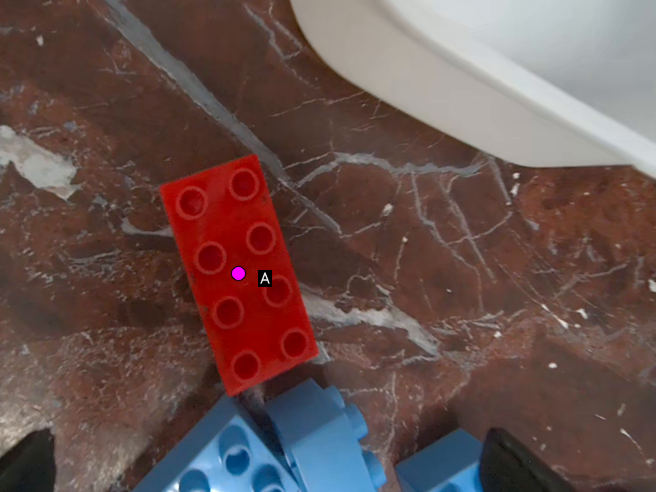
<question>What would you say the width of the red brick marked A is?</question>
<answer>About 3.2 centimeters</answer>
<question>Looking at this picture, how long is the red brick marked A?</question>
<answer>About 6.3 centimeters</answer>
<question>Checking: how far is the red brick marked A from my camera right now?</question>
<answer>About 13.2 centimeters</answer>
